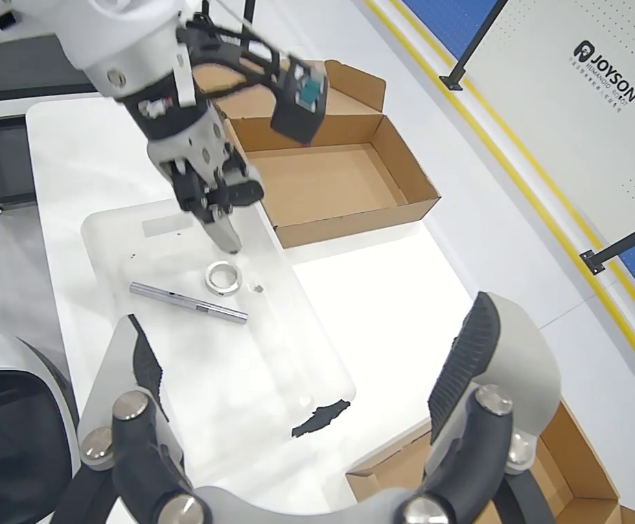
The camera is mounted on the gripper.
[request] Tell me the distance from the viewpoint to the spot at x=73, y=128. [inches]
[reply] about 20.1 in
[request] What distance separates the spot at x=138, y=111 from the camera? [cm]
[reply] about 24.2 cm
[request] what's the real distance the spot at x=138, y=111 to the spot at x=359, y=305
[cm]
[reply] about 37.6 cm
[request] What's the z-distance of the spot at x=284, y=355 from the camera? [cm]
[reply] about 43.1 cm
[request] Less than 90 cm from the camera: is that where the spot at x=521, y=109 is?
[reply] no
